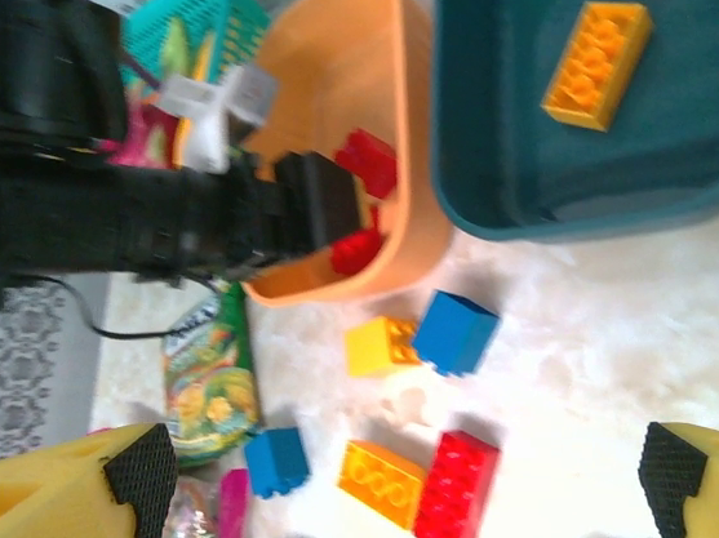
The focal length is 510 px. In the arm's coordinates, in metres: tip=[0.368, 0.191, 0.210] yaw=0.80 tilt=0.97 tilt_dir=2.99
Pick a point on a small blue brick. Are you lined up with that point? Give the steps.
Small blue brick: at (456, 328)
Going straight down, the gripper lands at: (673, 421)
Offset right in the picture ≈ -0.100 m
Offset up in the picture ≈ 0.051 m
Picture right, in the arm's axes = (cos(yaw), sin(yaw)) = (cos(0.80), sin(0.80)) = (0.697, 0.717)
Picture up, in the arm's axes = (-sin(yaw), cos(yaw)) = (-0.717, 0.697)
Move = offset right × picture right + offset up × picture up = -0.100 × (0.697, 0.717) + 0.051 × (-0.717, 0.697) = (-0.106, -0.036) m
New position = tip + move = (0.368, 0.191) + (-0.106, -0.036) = (0.262, 0.155) m
Distance to move = √((-0.106)² + (-0.036)²) = 0.112 m
Lined up (within 0.02 m)? 0.112 ≥ 0.02, so no
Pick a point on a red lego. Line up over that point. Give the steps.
Red lego: at (460, 480)
Going straight down, the gripper lands at: (673, 421)
Offset right in the picture ≈ -0.109 m
Offset up in the picture ≈ -0.032 m
Picture right, in the arm's axes = (cos(yaw), sin(yaw)) = (cos(0.80), sin(0.80)) = (0.697, 0.717)
Picture up, in the arm's axes = (-sin(yaw), cos(yaw)) = (-0.717, 0.697)
Move = offset right × picture right + offset up × picture up = -0.109 × (0.697, 0.717) + (-0.032) × (-0.717, 0.697) = (-0.053, -0.100) m
New position = tip + move = (0.368, 0.191) + (-0.053, -0.100) = (0.315, 0.091) m
Distance to move = √((-0.053)² + (-0.100)²) = 0.113 m
Lined up before the move (within 0.02 m)? 0.113 ≥ 0.02, so no
